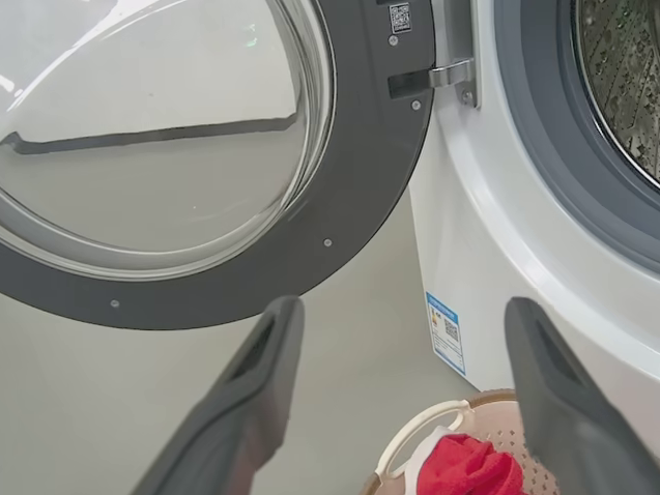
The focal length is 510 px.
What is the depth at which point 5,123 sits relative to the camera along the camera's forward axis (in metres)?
0.346

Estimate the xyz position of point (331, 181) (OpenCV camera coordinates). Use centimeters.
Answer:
(0.3, -5.4, 42.8)

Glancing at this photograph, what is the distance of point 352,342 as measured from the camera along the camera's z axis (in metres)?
0.738

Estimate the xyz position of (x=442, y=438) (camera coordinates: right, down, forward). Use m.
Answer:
(0.091, 0.153, 0.402)

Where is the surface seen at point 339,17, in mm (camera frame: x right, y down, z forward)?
(8, -165, 360)

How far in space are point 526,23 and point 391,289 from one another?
540mm

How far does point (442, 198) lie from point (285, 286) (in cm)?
17.2

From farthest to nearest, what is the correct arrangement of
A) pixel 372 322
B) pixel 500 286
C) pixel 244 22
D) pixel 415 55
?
1. pixel 372 322
2. pixel 500 286
3. pixel 415 55
4. pixel 244 22

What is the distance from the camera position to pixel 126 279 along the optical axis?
44.7cm

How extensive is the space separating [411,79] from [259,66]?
125mm

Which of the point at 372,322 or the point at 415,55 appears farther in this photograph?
the point at 372,322

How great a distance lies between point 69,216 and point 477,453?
1.143ft

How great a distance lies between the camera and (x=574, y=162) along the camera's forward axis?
0.360 meters

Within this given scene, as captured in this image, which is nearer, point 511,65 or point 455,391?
point 511,65

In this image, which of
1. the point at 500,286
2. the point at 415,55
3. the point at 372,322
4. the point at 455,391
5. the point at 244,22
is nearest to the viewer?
the point at 244,22

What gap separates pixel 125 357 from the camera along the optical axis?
2.648 ft

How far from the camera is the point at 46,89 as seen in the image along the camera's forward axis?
1.101 ft

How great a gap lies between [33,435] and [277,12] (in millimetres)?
641

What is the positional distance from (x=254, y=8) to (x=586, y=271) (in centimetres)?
30.8

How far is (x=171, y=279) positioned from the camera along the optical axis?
1.498ft

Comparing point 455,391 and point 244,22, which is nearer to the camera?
point 244,22

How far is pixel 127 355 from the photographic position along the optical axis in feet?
2.659

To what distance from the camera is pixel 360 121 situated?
405 mm
